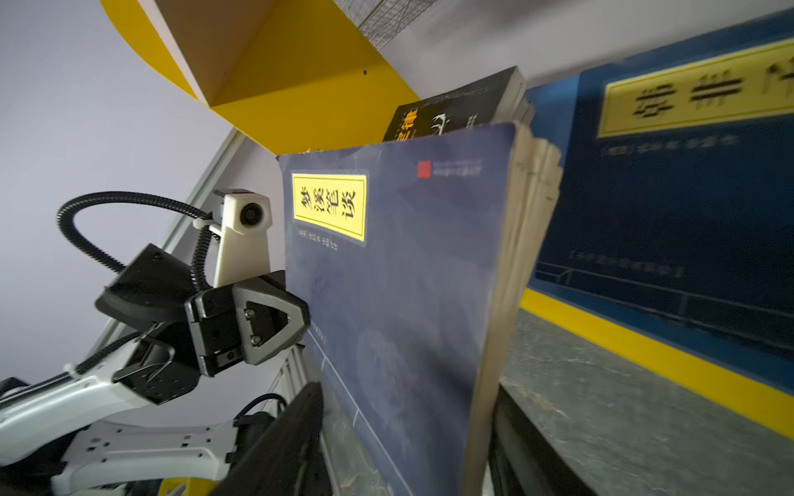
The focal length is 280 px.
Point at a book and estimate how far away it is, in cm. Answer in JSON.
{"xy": [486, 102], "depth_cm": 27.0}
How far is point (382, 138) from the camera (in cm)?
43.4
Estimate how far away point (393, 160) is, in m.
0.105
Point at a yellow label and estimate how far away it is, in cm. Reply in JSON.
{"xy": [726, 91], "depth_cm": 12.5}
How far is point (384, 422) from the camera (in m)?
0.118
